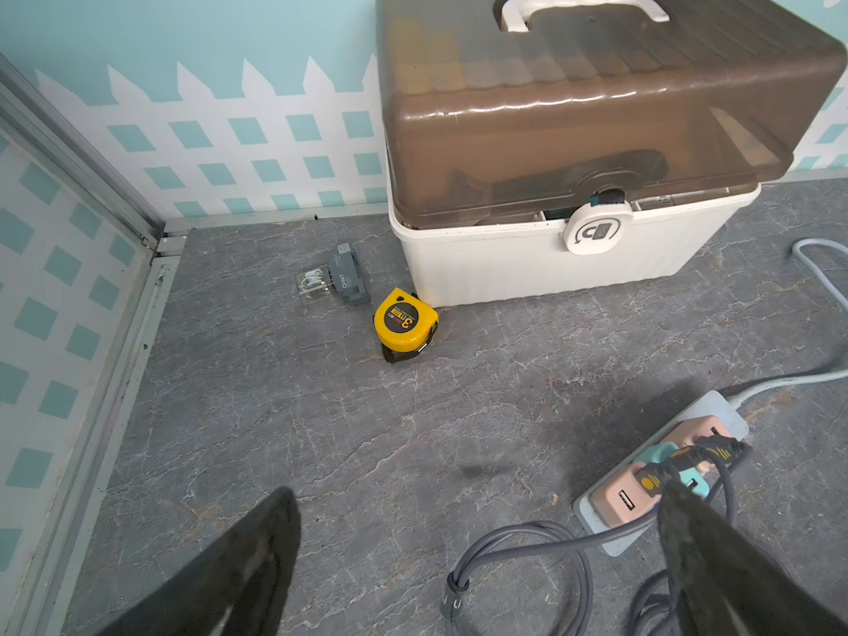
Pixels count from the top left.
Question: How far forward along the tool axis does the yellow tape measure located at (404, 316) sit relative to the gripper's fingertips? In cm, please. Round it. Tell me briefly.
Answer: The yellow tape measure located at (404, 316) is 26 cm ahead.

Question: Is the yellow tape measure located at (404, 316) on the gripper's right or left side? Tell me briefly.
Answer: The yellow tape measure located at (404, 316)? left.

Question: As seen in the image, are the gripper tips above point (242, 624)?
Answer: Yes.

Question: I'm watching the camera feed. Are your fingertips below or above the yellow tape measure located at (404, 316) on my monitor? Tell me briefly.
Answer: The fingertips appear below the yellow tape measure located at (404, 316) in the picture.

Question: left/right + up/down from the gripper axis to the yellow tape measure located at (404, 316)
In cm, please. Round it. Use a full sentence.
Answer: It's 7 cm to the left and 8 cm down in the gripper's frame.

